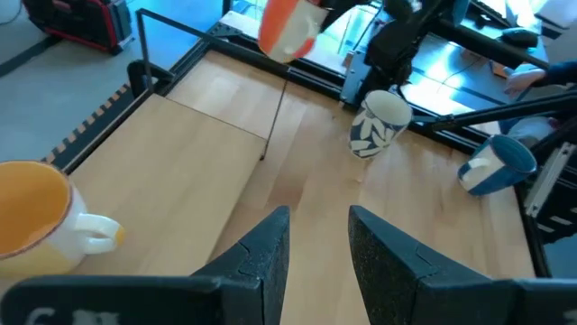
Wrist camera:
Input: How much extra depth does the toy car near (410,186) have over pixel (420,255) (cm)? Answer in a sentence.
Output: There isn't a toy car in this view.
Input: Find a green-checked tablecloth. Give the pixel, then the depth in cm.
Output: This photo doesn't show any green-checked tablecloth.
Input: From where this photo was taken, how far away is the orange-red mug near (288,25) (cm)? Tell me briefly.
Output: About 39.3 cm from the camera.
